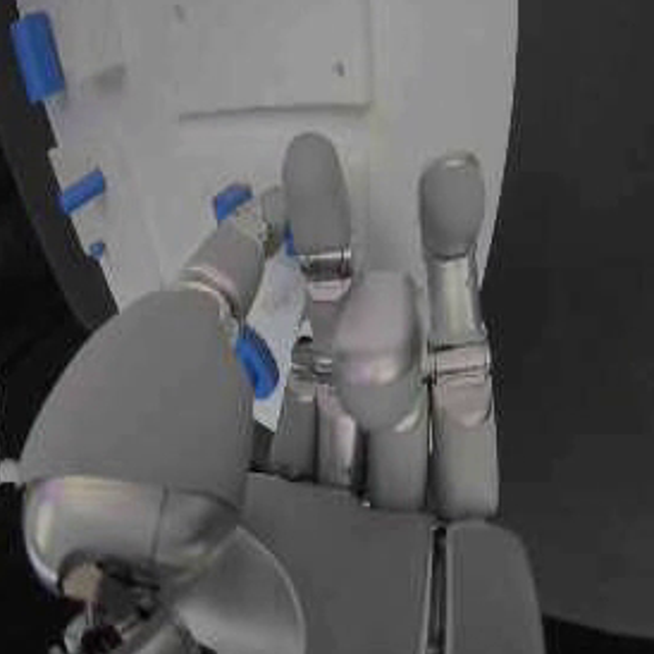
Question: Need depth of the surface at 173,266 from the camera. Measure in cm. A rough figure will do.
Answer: ~22 centimeters

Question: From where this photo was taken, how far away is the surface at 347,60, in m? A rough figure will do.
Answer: ~0.11 meters

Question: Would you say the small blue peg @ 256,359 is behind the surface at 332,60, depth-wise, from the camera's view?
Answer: yep

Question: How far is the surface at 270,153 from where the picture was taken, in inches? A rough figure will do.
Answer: ~6 inches

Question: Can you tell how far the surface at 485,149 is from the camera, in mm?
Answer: ~104 millimeters

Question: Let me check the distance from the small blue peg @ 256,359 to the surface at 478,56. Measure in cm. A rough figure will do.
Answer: ~18 centimeters

